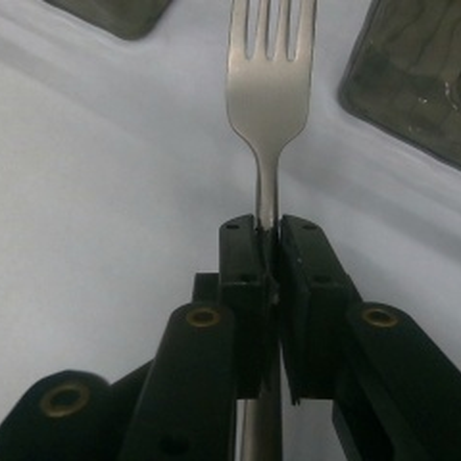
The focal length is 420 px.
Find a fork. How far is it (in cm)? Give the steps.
Location: (267, 77)
Edge pixels: (227, 111), (305, 116)
Size in the image = sqrt((305 - 227)^2 + (116 - 111)^2) = 78 px
True size ≈ 2.0 cm
Depth = focal length * true size / size in the image = 420 * 2.0 / 78 = 10.8 cm
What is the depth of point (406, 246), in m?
0.145
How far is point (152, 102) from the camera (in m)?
0.164
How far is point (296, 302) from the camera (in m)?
0.081
